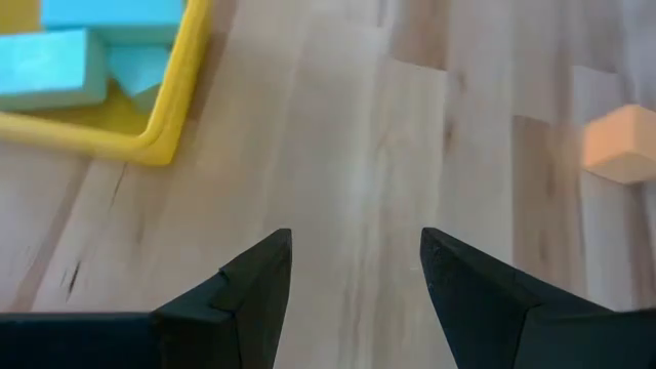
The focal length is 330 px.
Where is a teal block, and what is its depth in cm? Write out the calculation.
Position in the image: (53, 65)
Opposite edges: (49, 31), (55, 107)
Size in the image = √((55 - 49)² + (107 - 31)²) = 76 px
True size ≈ 3.3 cm
Depth = focal length · true size / size in the image = 330 · 3.3 / 76 = 14.3 cm
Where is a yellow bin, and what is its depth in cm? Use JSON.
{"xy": [145, 142], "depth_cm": 11.2}
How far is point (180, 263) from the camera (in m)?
0.155
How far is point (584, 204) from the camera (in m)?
0.193
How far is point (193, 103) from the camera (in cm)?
17.8
